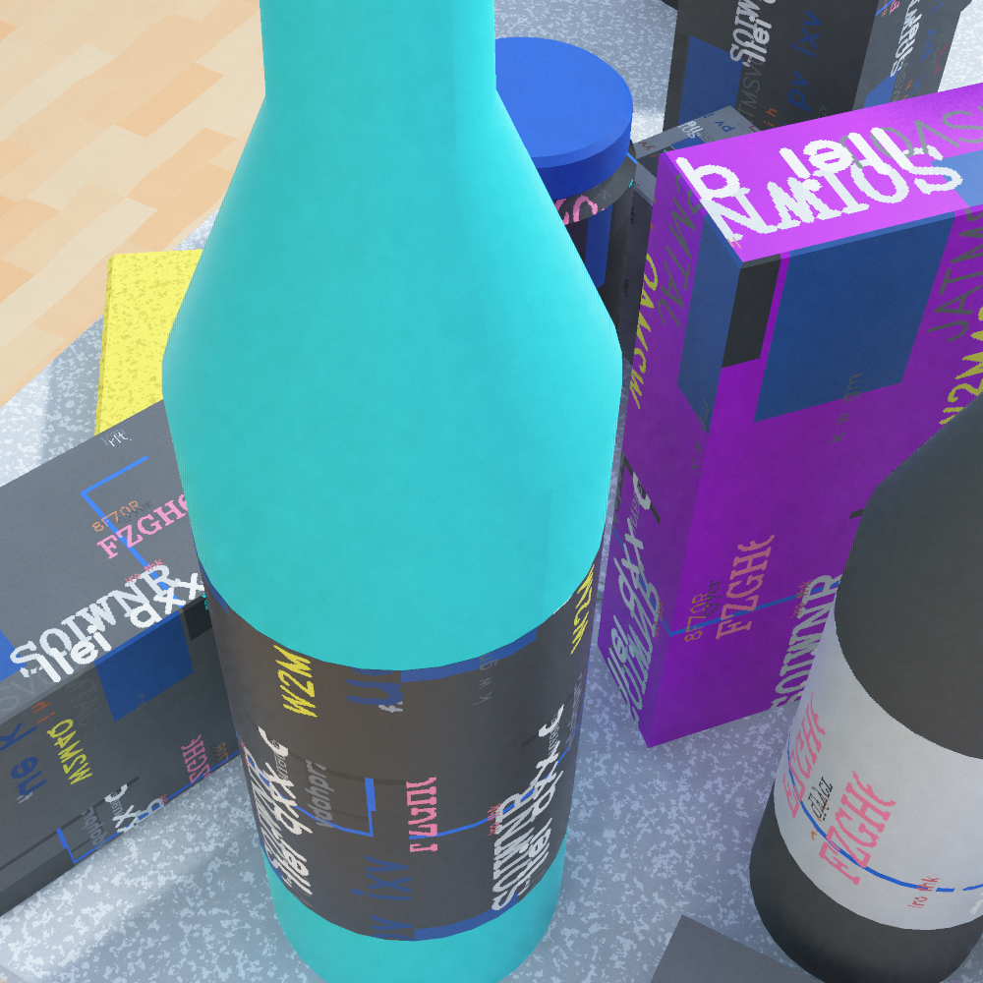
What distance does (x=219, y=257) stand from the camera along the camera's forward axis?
0.722ft

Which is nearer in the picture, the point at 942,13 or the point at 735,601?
the point at 735,601

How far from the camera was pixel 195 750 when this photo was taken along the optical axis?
1.286 feet

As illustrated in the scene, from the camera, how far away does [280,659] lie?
0.258 m

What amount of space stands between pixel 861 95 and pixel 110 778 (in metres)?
0.313

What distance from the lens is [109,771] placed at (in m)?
0.371

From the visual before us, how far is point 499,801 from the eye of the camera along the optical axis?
29.7 cm

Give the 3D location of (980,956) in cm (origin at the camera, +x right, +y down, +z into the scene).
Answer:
(12.3, 11.7, 37.7)

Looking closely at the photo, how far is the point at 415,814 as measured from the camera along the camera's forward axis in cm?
29.0

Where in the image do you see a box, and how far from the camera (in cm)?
[782,389], 31.1 cm

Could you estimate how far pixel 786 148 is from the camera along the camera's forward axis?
0.301m

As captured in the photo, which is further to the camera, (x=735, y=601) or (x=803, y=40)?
(x=803, y=40)

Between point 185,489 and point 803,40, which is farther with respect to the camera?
point 803,40

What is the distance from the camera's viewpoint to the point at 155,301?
487 mm

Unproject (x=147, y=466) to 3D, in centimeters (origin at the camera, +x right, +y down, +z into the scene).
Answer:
(-8.7, -0.6, 37.8)

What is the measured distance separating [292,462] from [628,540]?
0.175 meters

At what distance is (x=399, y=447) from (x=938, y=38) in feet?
1.228

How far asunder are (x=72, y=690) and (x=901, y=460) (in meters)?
0.198
